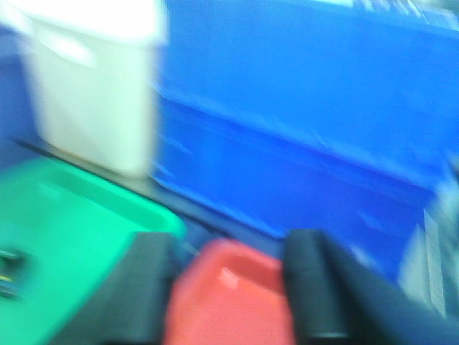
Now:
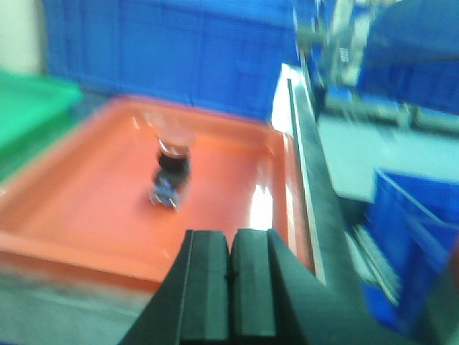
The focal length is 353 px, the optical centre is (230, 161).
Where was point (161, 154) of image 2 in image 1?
out of view
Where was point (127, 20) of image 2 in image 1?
[241, 153]
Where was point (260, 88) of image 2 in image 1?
[384, 256]
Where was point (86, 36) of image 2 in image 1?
[198, 159]
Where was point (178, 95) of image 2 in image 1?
[281, 235]
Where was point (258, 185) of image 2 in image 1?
out of view
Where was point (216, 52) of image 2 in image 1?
[334, 205]
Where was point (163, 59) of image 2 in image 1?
[272, 197]
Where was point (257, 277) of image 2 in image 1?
moved
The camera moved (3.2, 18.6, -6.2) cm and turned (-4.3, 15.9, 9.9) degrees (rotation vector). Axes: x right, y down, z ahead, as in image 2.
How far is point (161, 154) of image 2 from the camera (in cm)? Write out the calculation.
Same point in image 1: out of view, so can't triangulate
Depth by eye ≈ 34.1 cm
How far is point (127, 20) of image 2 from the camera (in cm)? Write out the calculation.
Same point in image 1: (241, 153)
Lens distortion: small
With the camera's turn undone = (241, 153) rotated by (4.3, -15.9, -9.9) degrees = (138, 133)
Disparity in y = 133 - 20 = 113 px
Pixels from centre = 133 - 161 = -28 px
Depth = (focal length · move down - pixels from centre · move ahead) / disparity = (353 · 18.6 - (-28) · (-6.2)) / 113 = (6565.8 - 173.6) / 113 = 6392.2 / 113 = 56.6 cm
